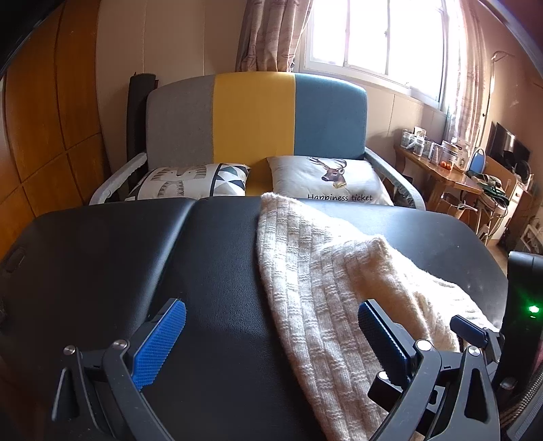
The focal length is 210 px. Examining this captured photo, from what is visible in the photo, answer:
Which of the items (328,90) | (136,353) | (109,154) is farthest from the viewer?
(109,154)

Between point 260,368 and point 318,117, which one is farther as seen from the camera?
point 318,117

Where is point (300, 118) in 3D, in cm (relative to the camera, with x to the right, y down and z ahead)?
(13.8, -54.5, 83.6)

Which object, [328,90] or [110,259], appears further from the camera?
[328,90]

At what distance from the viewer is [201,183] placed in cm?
74.0

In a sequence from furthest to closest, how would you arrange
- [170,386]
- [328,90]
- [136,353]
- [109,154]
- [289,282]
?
1. [109,154]
2. [328,90]
3. [289,282]
4. [170,386]
5. [136,353]

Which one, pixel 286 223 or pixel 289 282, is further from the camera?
pixel 286 223

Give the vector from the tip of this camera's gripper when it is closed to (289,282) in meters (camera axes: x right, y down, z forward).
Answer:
(0.028, 0.032, 0.172)

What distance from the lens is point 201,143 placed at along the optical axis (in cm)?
87.1

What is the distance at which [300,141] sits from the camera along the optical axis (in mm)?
891

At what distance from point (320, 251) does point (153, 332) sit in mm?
281

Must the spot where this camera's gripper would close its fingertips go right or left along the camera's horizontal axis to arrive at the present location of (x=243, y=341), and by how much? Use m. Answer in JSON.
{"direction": "left", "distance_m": 0.036}

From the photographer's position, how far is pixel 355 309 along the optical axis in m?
0.225

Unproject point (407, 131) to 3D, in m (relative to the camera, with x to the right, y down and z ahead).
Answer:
(0.917, -0.711, 1.038)

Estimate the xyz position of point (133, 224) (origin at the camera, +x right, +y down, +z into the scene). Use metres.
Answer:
(-0.331, -0.030, 0.425)

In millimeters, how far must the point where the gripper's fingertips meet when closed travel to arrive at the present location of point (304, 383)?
147

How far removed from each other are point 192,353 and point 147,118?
1068 mm

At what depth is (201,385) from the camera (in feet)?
0.650

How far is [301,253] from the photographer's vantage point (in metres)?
0.341

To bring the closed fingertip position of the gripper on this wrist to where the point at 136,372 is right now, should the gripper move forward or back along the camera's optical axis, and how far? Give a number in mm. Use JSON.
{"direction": "back", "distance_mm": 76}

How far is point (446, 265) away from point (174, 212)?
2.175 ft

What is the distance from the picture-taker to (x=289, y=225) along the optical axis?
0.393 m

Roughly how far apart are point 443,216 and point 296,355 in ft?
2.181

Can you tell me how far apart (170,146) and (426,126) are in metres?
1.672

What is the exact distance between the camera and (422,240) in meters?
0.422

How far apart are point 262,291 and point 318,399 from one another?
183mm

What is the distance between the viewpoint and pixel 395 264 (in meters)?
0.213
